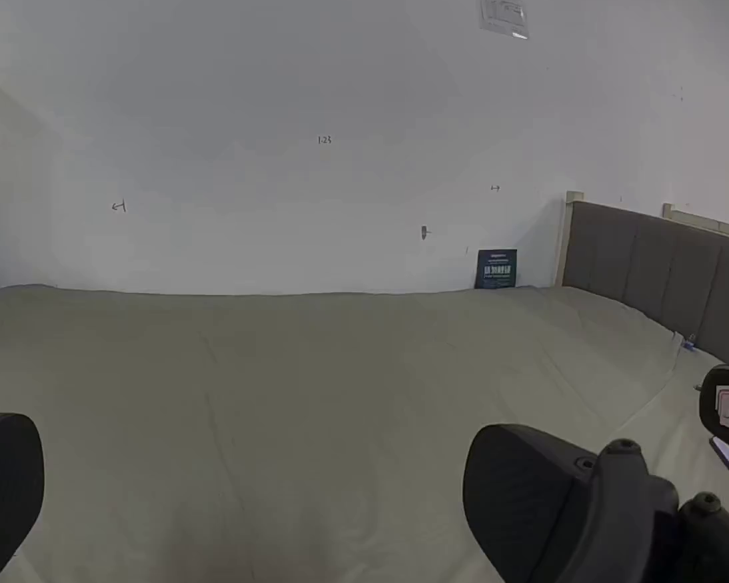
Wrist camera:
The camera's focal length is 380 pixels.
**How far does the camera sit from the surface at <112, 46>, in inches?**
31.1in.

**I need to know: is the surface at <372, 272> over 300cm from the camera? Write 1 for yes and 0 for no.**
0

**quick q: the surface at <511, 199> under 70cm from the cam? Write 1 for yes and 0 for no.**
0

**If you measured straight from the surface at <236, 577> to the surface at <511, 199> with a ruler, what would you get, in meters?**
1.329m.

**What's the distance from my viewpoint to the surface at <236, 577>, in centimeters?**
29.4cm.

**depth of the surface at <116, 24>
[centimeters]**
77.0cm.

